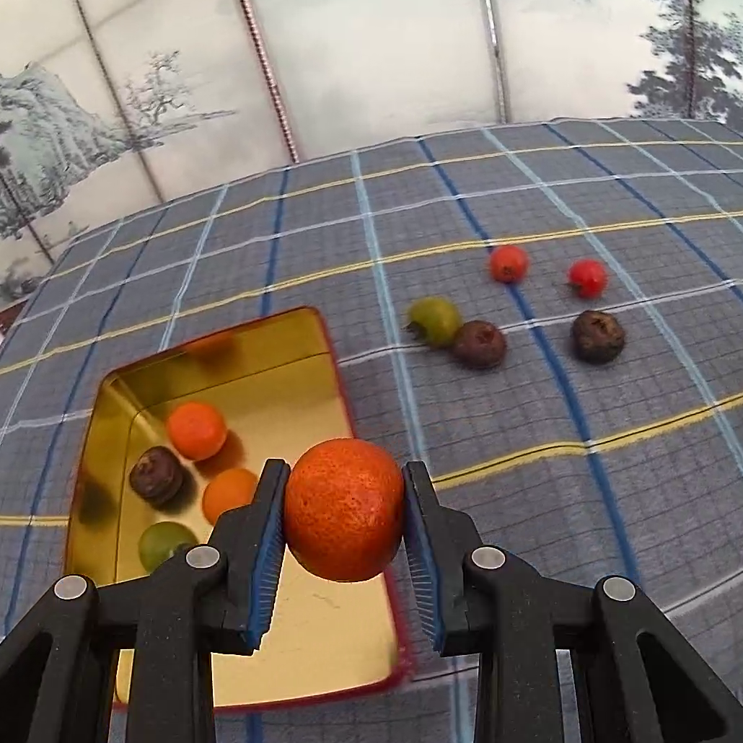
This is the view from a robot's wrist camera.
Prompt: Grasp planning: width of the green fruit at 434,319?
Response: 3.6 centimeters

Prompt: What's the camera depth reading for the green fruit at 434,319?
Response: 29.5 centimeters

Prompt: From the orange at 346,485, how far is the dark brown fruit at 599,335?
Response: 23.3 centimeters

